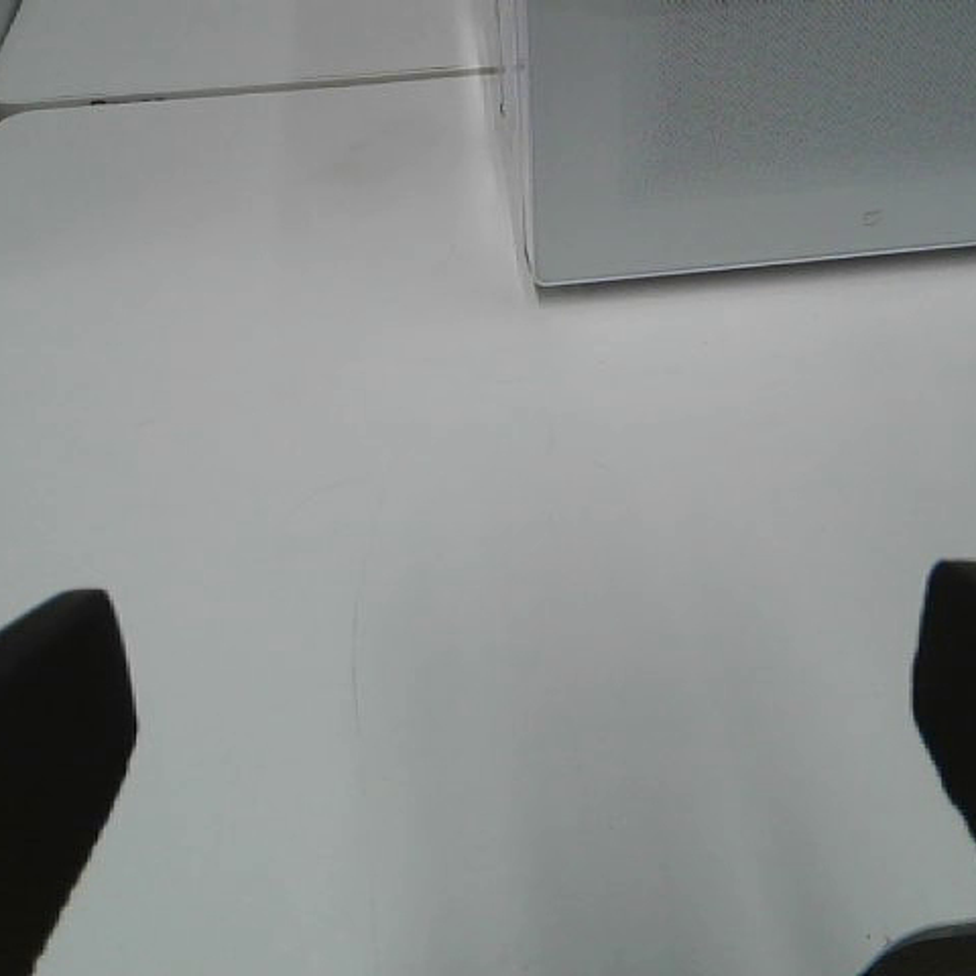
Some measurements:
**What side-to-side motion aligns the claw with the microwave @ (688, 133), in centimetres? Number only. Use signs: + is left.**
-7.9

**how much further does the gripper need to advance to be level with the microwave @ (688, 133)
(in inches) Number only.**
14.6

